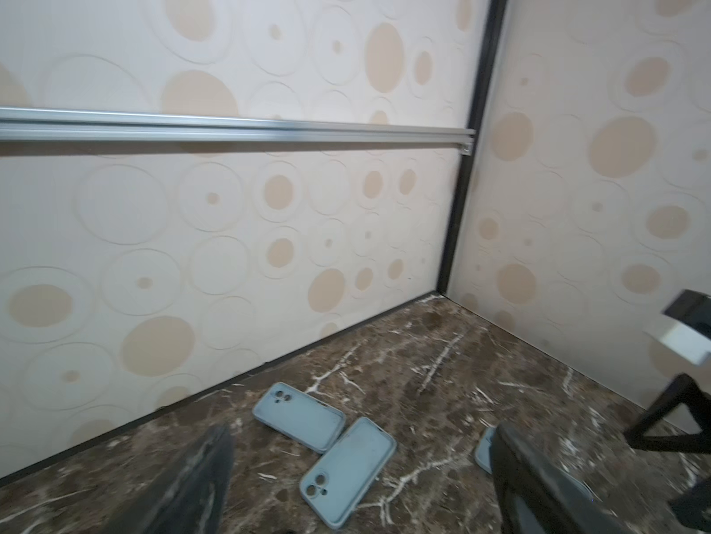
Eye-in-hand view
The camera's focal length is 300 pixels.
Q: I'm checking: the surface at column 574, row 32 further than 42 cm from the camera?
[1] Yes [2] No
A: 1
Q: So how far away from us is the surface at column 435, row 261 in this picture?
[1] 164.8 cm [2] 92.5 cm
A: 2
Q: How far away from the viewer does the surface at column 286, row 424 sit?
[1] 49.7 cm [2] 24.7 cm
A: 1
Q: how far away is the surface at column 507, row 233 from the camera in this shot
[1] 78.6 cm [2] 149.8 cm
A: 1
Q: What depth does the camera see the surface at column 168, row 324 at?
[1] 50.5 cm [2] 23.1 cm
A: 1
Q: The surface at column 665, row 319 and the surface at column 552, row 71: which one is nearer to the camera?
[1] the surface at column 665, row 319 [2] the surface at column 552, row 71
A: 1
